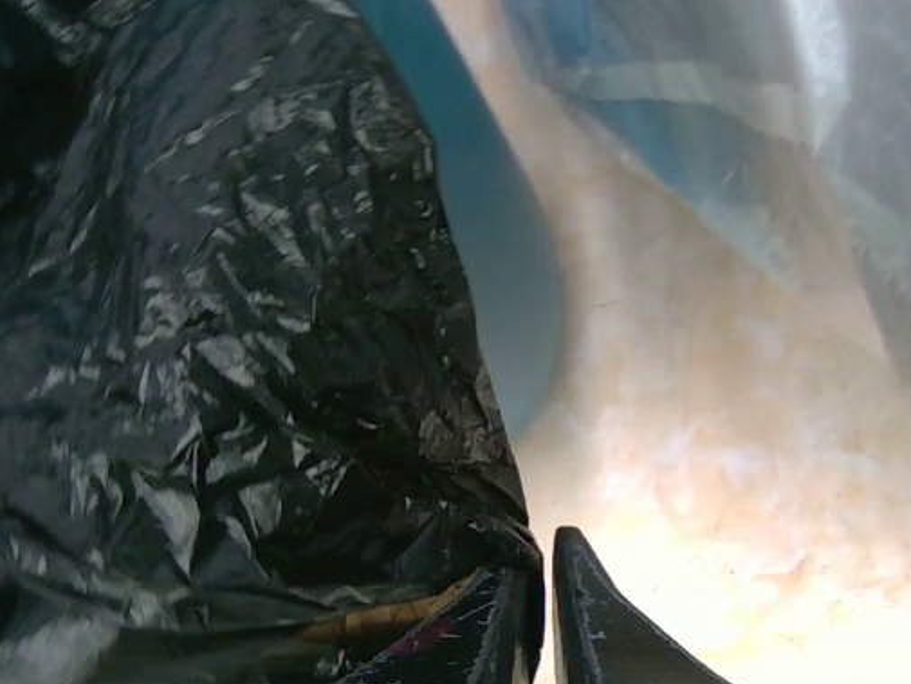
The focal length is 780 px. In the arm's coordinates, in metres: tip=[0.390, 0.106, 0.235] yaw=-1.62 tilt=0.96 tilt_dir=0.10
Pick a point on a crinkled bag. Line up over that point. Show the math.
Crinkled bag: at (159, 358)
Spot straight below the gripper: (650, 513)
Gap right in the picture ~ -0.057 m
Gap up in the picture ~ 0.031 m
Picture right, in the arm's axes = (cos(yaw), sin(yaw)) = (cos(-1.62), sin(-1.62)) = (-0.049, -0.999)
Picture up, in the arm's axes = (-sin(yaw), cos(yaw)) = (0.999, -0.049)
Move = gap right * picture right + gap up * picture up = -0.057 * (-0.049, -0.999) + 0.031 * (0.999, -0.049) = (0.034, 0.055) m
Goal = tip + move = (0.390, 0.106) + (0.034, 0.055) = (0.424, 0.161) m
Distance to move = sqrt(0.034**2 + 0.055**2) = 0.065 m
Lined up before the move (within 0.02 m)? 0.065 >= 0.02, so no
